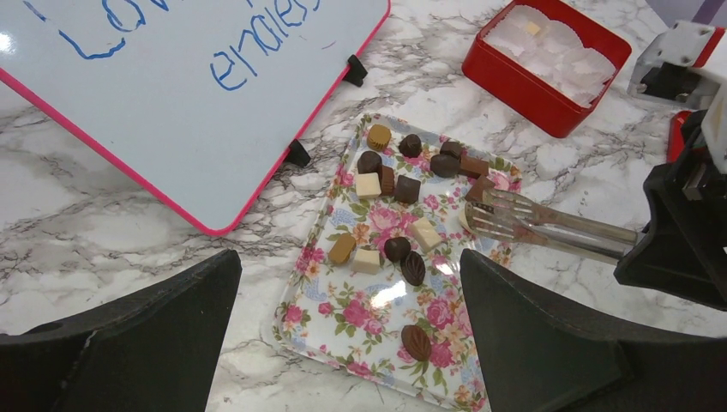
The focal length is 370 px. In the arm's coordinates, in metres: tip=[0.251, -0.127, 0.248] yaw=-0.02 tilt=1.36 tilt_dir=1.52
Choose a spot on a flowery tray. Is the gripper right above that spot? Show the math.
Flowery tray: at (344, 311)
Going straight down, the gripper lands at: (322, 344)
Gap right in the picture ≈ 0.020 m
Gap up in the picture ≈ 0.031 m
Picture right, in the arm's axes = (cos(yaw), sin(yaw)) = (cos(-0.02), sin(-0.02)) = (1.000, -0.020)
Picture up, in the arm's axes = (-sin(yaw), cos(yaw)) = (0.020, 1.000)
Move = gap right × picture right + gap up × picture up = 0.020 × (1.000, -0.020) + 0.031 × (0.020, 1.000) = (0.021, 0.031) m
New position = tip + move = (0.251, -0.127) + (0.021, 0.031) = (0.272, -0.096) m
Distance to move = √(0.021² + 0.031²) = 0.037 m
Lined up (within 0.02 m)? 0.037 ≥ 0.02, so no
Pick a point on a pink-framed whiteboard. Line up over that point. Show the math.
Pink-framed whiteboard: at (188, 83)
Going straight down, the gripper lands at: (322, 344)
Gap right in the picture ≈ -0.132 m
Gap up in the picture ≈ 0.199 m
Picture right, in the arm's axes = (cos(yaw), sin(yaw)) = (cos(-0.02), sin(-0.02)) = (1.000, -0.020)
Picture up, in the arm's axes = (-sin(yaw), cos(yaw)) = (0.020, 1.000)
Move = gap right × picture right + gap up × picture up = -0.132 × (1.000, -0.020) + 0.199 × (0.020, 1.000) = (-0.128, 0.202) m
New position = tip + move = (0.251, -0.127) + (-0.128, 0.202) = (0.123, 0.075) m
Distance to move = √((-0.128)² + 0.202²) = 0.239 m
Lined up already (within 0.02 m)? 0.239 ≥ 0.02, so no
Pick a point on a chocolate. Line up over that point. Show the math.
Chocolate: at (410, 146)
Going straight down, the gripper lands at: (322, 344)
Gap right in the picture ≈ 0.095 m
Gap up in the picture ≈ 0.225 m
Picture right, in the arm's axes = (cos(yaw), sin(yaw)) = (cos(-0.02), sin(-0.02)) = (1.000, -0.020)
Picture up, in the arm's axes = (-sin(yaw), cos(yaw)) = (0.020, 1.000)
Move = gap right × picture right + gap up × picture up = 0.095 × (1.000, -0.020) + 0.225 × (0.020, 1.000) = (0.100, 0.223) m
New position = tip + move = (0.251, -0.127) + (0.100, 0.223) = (0.351, 0.096) m
Distance to move = √(0.100² + 0.223²) = 0.244 m
Lined up already (within 0.02 m)? 0.244 ≥ 0.02, so no
